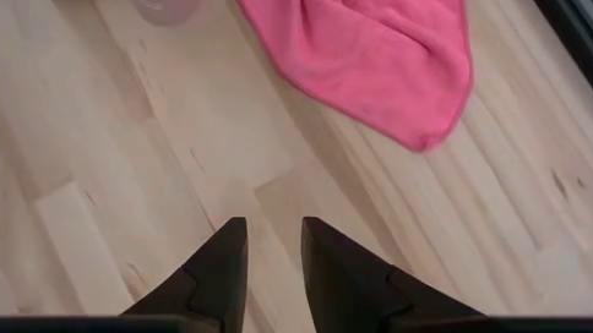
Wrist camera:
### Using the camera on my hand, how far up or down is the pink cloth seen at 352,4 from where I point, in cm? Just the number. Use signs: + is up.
6.7

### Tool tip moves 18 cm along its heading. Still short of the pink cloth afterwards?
Yes.

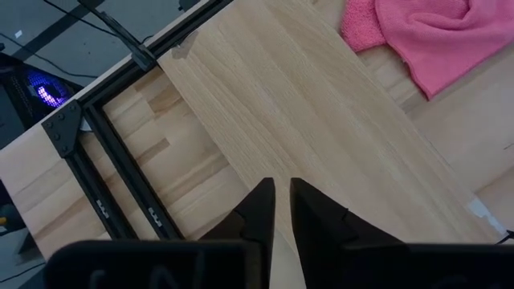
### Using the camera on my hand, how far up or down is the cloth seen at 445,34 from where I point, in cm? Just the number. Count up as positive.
7.7

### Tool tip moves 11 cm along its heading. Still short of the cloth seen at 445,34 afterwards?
Yes.

